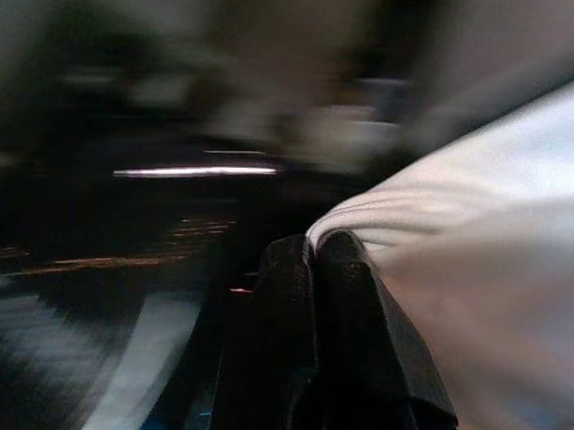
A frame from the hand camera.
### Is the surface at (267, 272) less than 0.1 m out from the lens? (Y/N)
Y

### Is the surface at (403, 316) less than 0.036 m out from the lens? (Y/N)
N

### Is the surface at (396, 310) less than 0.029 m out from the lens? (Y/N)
N

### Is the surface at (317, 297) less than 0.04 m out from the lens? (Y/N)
N

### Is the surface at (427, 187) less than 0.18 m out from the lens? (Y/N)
Y

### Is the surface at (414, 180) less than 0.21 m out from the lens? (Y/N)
Y

